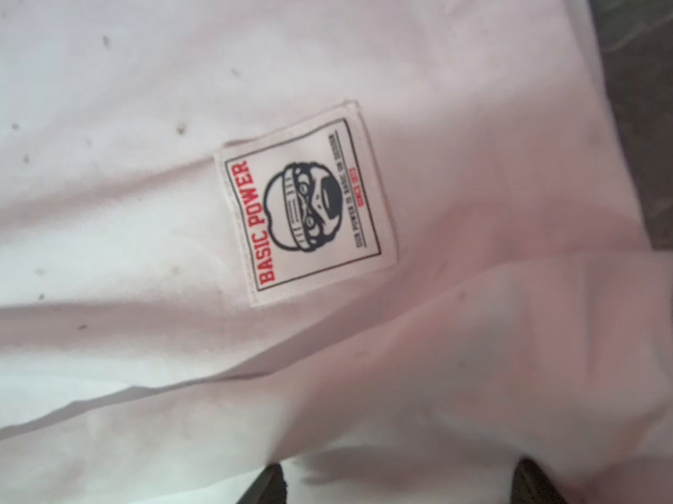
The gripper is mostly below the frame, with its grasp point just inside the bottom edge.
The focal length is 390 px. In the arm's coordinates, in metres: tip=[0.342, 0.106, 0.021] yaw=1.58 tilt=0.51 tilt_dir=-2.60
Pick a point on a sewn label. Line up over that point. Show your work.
Sewn label: at (306, 202)
Going straight down, the gripper lands at: (390, 486)
Gap right in the image: about -0.020 m
Gap up in the image: about 0.065 m
Image right, in the arm's axes = (cos(yaw), sin(yaw)) = (cos(1.58), sin(1.58)) = (-0.009, 1.000)
Image up, in the arm's axes = (-sin(yaw), cos(yaw)) = (-1.000, -0.009)
Move = gap right * image right + gap up * image up = -0.020 * (-0.009, 1.000) + 0.065 * (-1.000, -0.009) = (-0.065, -0.021) m
Goal = tip + move = (0.342, 0.106) + (-0.065, -0.021) = (0.277, 0.085) m
Distance to move = sqrt((-0.065)^2 + (-0.021)^2) = 0.068 m
Lined up to begin with (within 0.02 m)? 0.068 >= 0.02, so no
